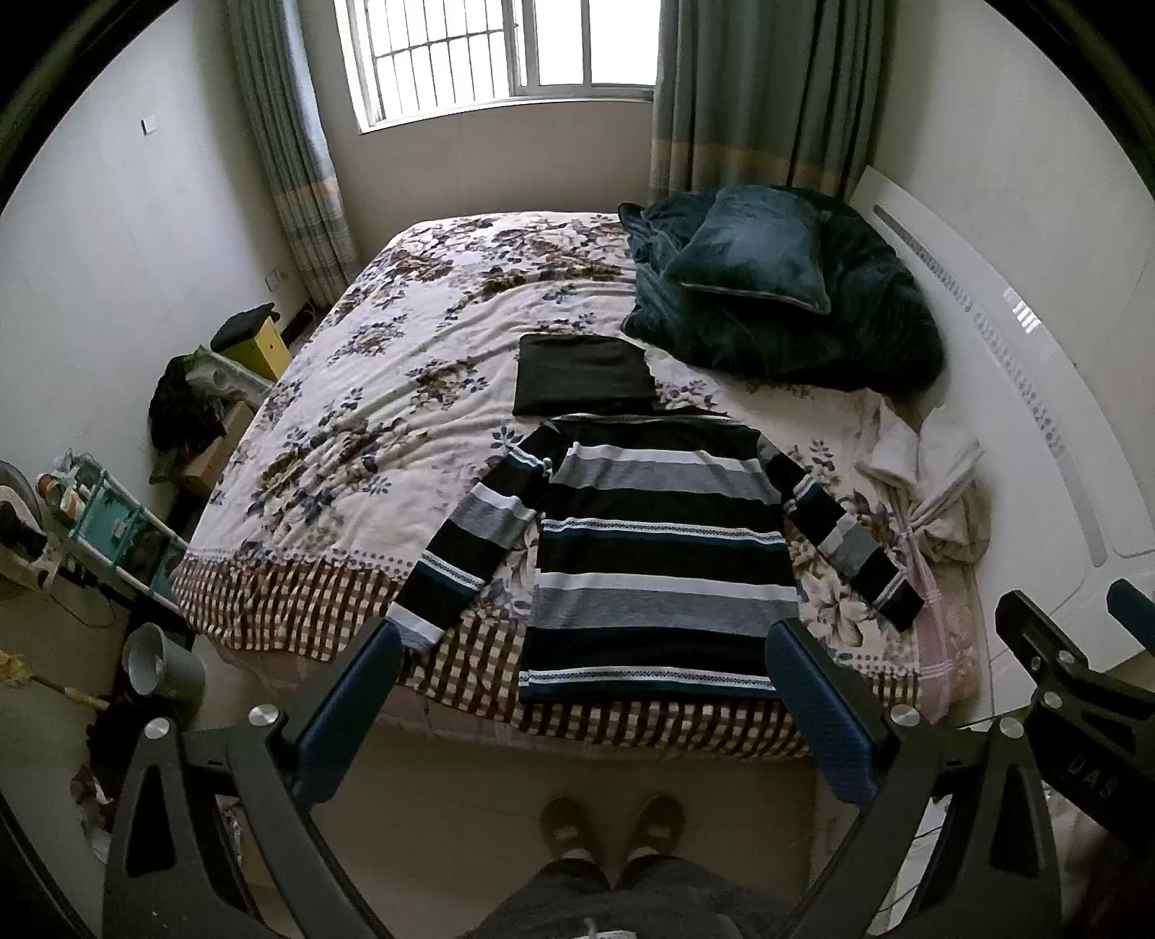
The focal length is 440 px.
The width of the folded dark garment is 295 mm.
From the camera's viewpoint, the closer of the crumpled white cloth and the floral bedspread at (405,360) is the crumpled white cloth.
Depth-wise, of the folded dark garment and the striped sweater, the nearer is the striped sweater.
